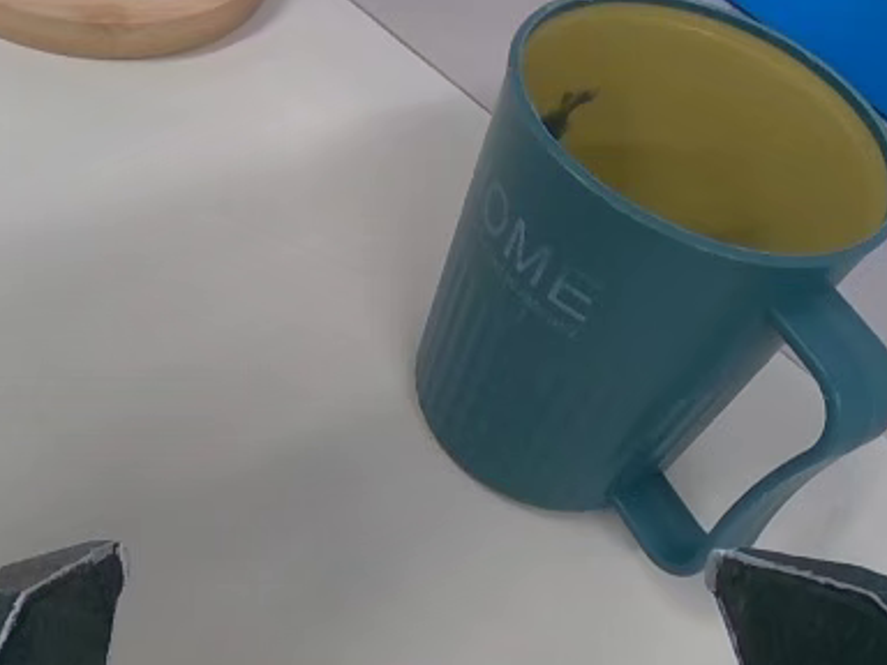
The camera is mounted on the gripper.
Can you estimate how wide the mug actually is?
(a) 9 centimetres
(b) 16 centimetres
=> (a) 9 centimetres
